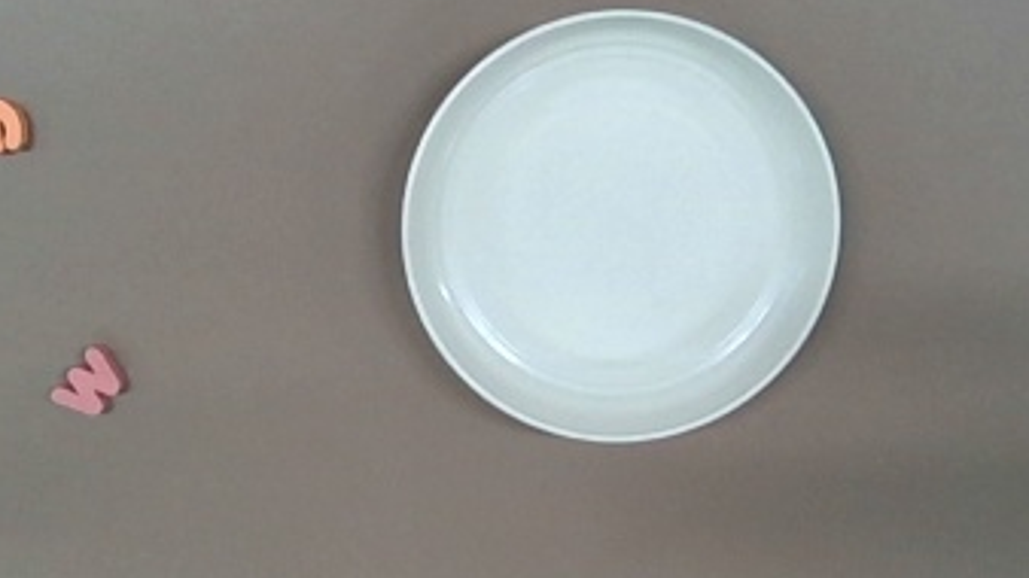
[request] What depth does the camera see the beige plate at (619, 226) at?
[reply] approximately 55.5 cm
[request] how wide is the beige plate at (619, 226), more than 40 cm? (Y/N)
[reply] N
